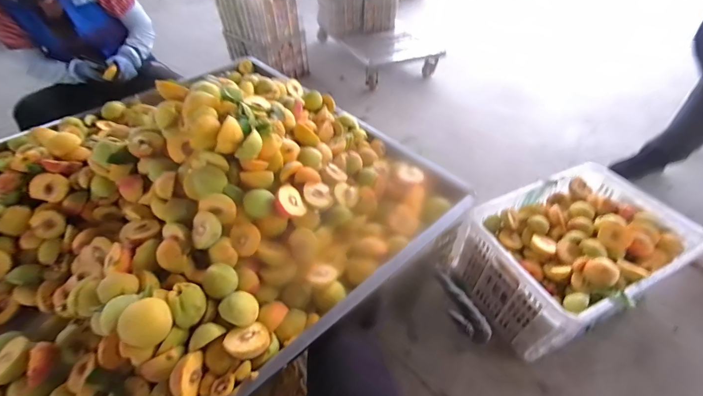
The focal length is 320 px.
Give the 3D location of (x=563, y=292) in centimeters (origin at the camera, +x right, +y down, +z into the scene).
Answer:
(55.0, 24.4, 83.9)

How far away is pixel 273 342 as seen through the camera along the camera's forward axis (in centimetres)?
49.7

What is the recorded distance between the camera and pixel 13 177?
0.64 meters

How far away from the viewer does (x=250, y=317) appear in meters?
0.50

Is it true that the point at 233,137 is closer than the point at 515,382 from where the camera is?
Yes

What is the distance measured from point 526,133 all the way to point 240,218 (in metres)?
1.67

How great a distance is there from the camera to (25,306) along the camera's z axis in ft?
1.87

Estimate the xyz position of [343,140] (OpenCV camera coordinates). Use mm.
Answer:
(-23, -153, 837)

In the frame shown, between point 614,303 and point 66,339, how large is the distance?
1111mm

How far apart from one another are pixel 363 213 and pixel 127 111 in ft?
2.90

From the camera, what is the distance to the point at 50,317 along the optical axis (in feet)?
1.78

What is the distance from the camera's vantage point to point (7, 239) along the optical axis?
0.60m

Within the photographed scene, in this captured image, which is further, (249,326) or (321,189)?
(321,189)

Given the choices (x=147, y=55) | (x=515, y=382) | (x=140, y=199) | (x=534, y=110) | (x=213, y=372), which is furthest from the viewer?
(x=534, y=110)

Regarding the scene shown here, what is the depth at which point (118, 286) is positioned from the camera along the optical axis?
0.48 meters

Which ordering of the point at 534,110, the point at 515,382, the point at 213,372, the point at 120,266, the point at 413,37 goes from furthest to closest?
the point at 413,37 → the point at 534,110 → the point at 515,382 → the point at 120,266 → the point at 213,372

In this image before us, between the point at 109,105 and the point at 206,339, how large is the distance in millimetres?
898

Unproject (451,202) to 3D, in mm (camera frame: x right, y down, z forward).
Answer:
(227, 10, 725)

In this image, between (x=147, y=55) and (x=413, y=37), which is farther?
(x=413, y=37)

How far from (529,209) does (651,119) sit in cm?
125.2

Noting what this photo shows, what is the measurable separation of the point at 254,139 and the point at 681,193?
1.89 m

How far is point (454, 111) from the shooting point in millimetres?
1994

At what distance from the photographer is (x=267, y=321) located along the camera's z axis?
0.52 m
